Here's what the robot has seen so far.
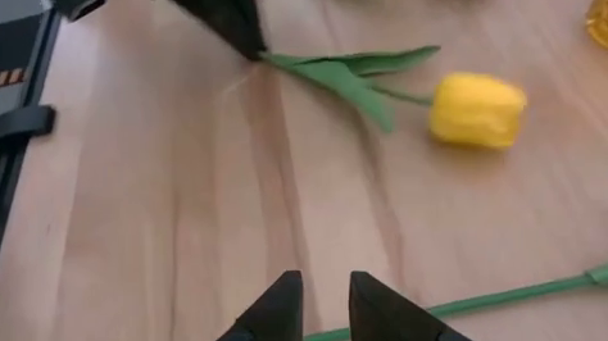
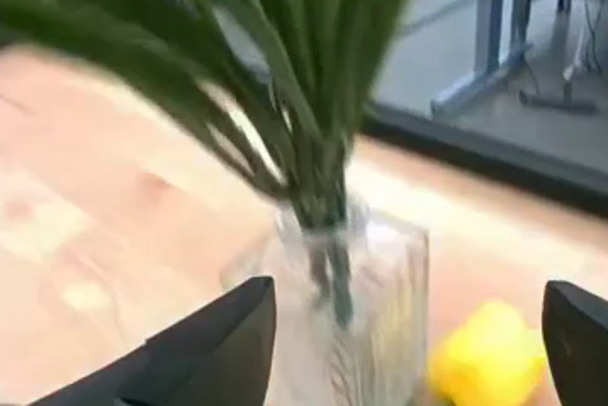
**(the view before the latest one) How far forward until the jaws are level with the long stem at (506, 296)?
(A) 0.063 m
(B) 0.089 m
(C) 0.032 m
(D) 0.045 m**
A

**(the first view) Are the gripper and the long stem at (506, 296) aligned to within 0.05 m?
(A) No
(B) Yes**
A

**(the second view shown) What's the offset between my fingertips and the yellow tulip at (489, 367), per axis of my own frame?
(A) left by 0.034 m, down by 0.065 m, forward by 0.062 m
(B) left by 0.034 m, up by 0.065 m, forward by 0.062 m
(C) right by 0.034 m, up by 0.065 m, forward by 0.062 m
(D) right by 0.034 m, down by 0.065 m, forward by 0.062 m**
D

